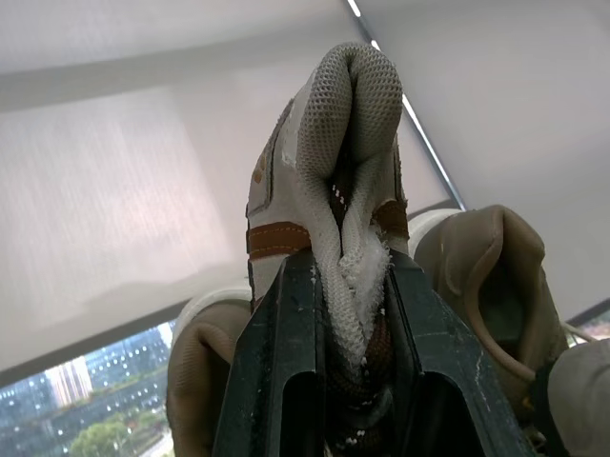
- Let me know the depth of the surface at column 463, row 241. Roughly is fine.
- The surface at column 463, row 241 lies at roughly 17 cm from the camera.
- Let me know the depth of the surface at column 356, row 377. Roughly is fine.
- The surface at column 356, row 377 lies at roughly 7 cm from the camera.
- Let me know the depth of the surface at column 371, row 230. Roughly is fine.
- The surface at column 371, row 230 lies at roughly 8 cm from the camera.
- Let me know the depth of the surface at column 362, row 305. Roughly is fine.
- The surface at column 362, row 305 lies at roughly 7 cm from the camera.
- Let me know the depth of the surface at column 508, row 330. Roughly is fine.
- The surface at column 508, row 330 lies at roughly 17 cm from the camera.
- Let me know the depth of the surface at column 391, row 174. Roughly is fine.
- The surface at column 391, row 174 lies at roughly 9 cm from the camera.
